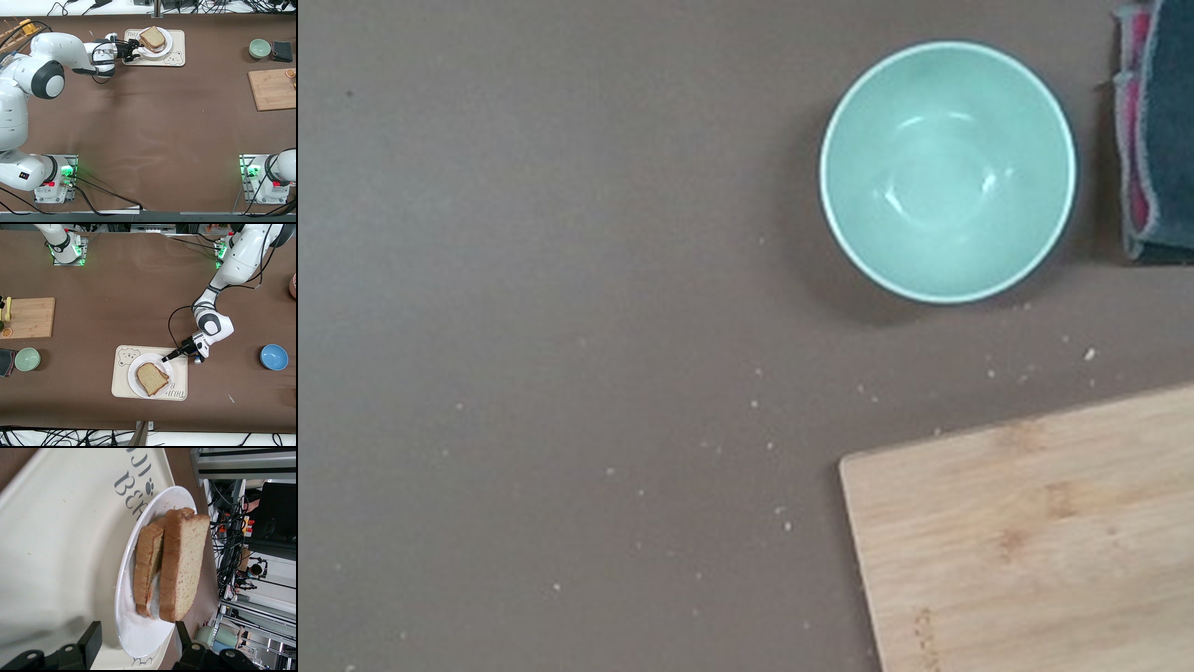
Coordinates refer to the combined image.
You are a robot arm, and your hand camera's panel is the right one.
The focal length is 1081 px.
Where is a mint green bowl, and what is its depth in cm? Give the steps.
Pixel: (950, 168)
Opposite edges: (947, 42), (947, 303)
Size in the image = 303 - 42 = 261 px
Actual size ≈ 12.1 cm
Distance = focal length · actual size / size in the image = 1081 · 12.1 / 261 = 50.1 cm
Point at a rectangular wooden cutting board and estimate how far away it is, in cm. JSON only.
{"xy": [1159, 592], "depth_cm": 57.4}
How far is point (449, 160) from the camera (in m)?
0.56
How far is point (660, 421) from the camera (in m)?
0.58
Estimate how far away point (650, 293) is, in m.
0.57
